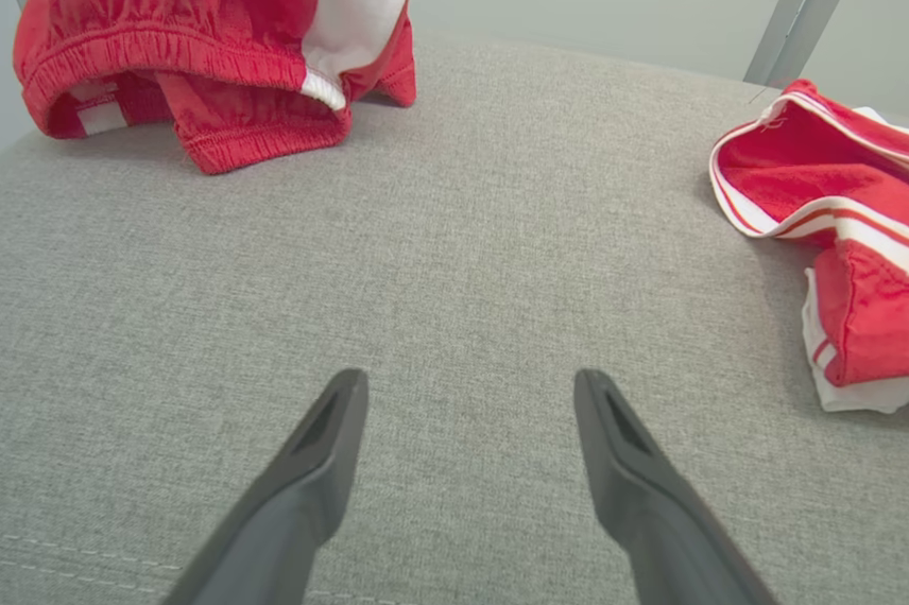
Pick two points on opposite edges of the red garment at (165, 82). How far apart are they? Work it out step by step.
Physical size ≈ 19.3 cm
Edge pixels: (21, 82), (414, 82)
Apparent size = 414 - 21 = 393 px
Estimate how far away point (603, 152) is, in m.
0.289
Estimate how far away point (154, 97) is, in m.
0.267
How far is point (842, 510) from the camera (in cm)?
17.4
